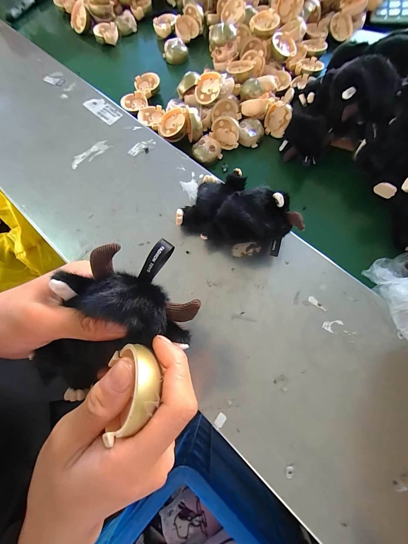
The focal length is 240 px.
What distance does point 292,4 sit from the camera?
0.454 meters

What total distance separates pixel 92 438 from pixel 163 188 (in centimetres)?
31.2

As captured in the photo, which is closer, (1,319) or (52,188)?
(1,319)

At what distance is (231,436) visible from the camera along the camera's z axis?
0.251m

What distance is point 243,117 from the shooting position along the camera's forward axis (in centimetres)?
40.4

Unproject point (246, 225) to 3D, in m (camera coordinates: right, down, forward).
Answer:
(0.049, -0.054, 0.275)

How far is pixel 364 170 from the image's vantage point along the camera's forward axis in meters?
0.350

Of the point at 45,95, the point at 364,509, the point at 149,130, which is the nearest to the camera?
the point at 364,509

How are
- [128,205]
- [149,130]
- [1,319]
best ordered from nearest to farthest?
[1,319]
[128,205]
[149,130]

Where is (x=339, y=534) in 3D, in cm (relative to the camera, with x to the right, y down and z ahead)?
(12.5, 24.1, 21.9)

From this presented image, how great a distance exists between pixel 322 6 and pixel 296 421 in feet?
2.436

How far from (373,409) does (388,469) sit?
0.170ft

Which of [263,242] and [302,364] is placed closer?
[302,364]

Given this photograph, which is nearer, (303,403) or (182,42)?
(303,403)

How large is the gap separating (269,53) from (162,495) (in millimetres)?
795

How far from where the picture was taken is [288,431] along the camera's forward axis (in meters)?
0.245

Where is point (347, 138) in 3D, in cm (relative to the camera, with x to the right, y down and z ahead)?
(23.1, -21.6, 38.3)

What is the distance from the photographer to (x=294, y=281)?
0.978ft

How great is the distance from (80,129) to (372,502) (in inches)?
24.50

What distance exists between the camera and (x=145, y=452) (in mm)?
121

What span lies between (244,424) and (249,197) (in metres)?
0.252

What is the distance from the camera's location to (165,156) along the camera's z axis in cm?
37.3

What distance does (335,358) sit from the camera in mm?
266
